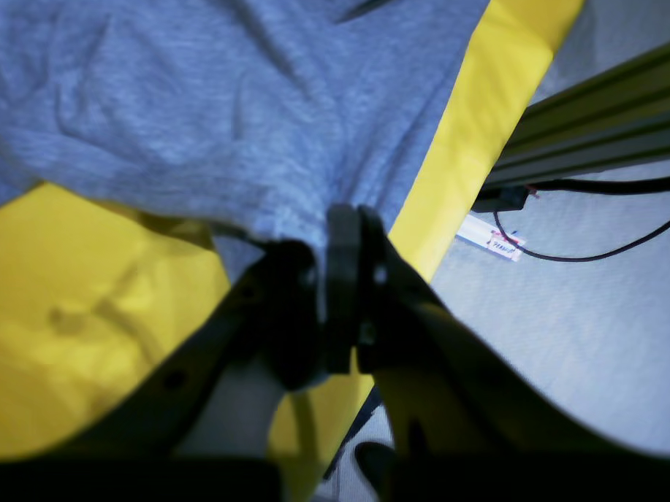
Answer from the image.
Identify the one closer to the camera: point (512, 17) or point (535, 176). point (512, 17)
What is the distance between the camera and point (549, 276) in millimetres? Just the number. 1114
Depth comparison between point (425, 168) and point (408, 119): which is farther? point (425, 168)
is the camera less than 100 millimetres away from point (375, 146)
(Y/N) N
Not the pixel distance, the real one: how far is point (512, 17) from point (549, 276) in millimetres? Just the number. 1003
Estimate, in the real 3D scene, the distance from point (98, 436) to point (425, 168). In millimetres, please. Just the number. 234
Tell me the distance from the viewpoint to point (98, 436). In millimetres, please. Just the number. 55
